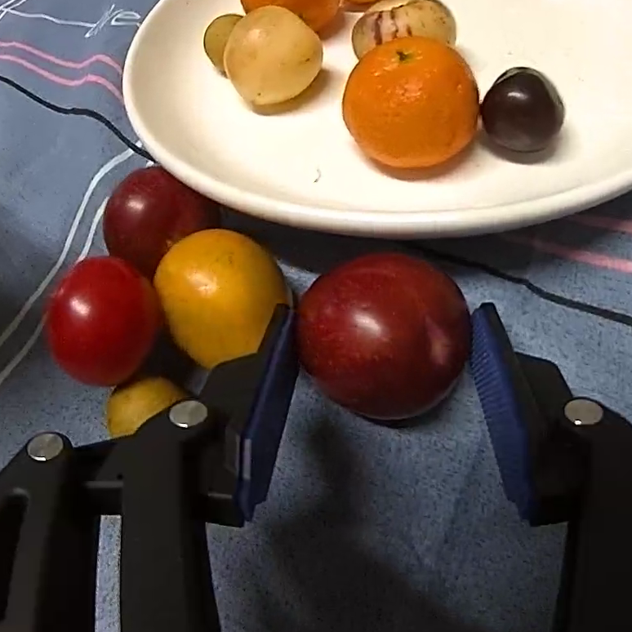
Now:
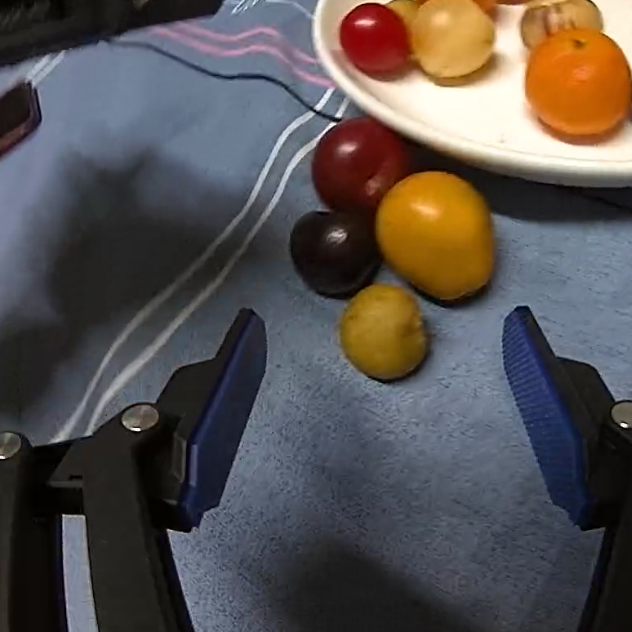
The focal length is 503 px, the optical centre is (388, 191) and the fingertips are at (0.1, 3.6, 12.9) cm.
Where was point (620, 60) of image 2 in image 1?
[460, 73]
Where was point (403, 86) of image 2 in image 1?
[215, 117]
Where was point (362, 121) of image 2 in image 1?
[152, 168]
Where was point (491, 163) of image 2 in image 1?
[284, 217]
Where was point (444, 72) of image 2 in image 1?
[261, 98]
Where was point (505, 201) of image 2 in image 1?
[309, 256]
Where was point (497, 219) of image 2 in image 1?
[303, 277]
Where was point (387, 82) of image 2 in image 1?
[202, 113]
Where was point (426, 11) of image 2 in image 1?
[242, 28]
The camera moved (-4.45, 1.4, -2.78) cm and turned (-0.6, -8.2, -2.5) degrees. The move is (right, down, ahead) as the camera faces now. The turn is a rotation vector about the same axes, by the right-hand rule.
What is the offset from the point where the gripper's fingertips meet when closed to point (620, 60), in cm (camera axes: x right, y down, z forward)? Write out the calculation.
Match in image 1: (460, 73)
Lens distortion: too large to triangulate
Estimated depth ≈ 17.1 cm
Right of the camera ≈ 8.8 cm
Down from the camera ≈ -4.9 cm
From the fingertips = (right, down, depth) - fingertips = (8.8, -4.9, 17.1) - (0.1, 3.6, 12.9) = (8.7, -8.5, 4.2) cm
Would closing now pinch that exact spot? no
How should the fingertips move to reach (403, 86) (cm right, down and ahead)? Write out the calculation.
Match in image 1: (215, 117)
Lens distortion: small
Corrected for the turn = (215, 117) rotated by (0.6, 8.2, 2.5) degrees = (295, 109)
Disparity in x = 295 - 403 = -108 px
Pixels from centre = 295 - 388 = -93 px
Depth = (focal length * move right - pixels from centre * move ahead) / disparity = (503 * (-4.45) - (-93) * (-2.78)) / (-108) = (-2238.35 - 258.54) / (-108) = -2496.89 / (-108) = 23.1 cm
Right of the camera = (x - centre x) * depth / focal length = (403 - 388) * 23.1 / 503 = 0.7 cm
Down from the camera = (y - centre y) * depth / focal length = (86 - 191) * 23.1 / 503 = -4.8 cm
From the fingertips = (right, down, depth) - fingertips = (0.7, -4.8, 23.1) - (0.1, 3.6, 12.9) = (0.6, -8.4, 10.2) cm
Would closing now pinch that exact spot? no
